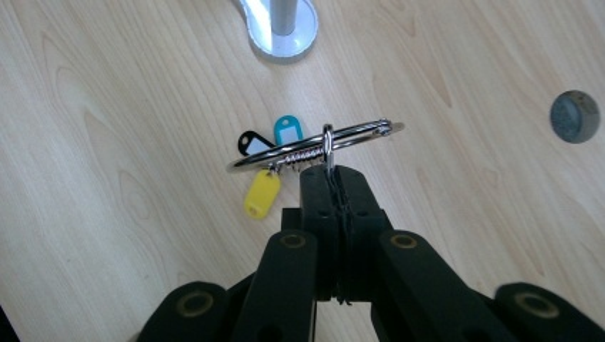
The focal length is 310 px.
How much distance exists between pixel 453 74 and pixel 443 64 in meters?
0.01

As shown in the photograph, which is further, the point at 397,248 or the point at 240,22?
the point at 240,22

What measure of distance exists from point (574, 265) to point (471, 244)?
0.10m

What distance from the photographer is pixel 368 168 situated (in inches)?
10.59

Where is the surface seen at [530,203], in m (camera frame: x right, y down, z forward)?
(0.210, 0.029, 0.282)

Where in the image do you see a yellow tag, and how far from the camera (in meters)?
(261,193), 0.252 meters

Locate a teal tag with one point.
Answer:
[287,130]

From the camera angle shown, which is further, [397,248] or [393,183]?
[393,183]

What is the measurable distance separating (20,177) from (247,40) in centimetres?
21.4

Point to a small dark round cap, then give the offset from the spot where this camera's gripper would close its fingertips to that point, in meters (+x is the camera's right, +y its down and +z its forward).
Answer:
(575, 117), offset (0.247, -0.059, 0.174)

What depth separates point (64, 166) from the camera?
249 mm

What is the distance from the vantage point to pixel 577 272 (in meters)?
0.28

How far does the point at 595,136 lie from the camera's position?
0.29 meters

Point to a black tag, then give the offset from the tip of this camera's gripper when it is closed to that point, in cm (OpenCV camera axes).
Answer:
(250, 141), offset (-5.2, -3.3, 14.8)

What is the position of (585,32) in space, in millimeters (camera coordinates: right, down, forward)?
(265, -131, 288)

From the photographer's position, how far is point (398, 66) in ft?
0.89

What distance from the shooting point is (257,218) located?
0.26 metres

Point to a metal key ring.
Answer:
[314,148]

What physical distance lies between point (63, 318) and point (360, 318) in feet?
0.80

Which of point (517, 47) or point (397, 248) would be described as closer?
point (397, 248)

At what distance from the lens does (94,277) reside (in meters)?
0.25

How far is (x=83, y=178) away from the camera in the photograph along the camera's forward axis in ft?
0.82
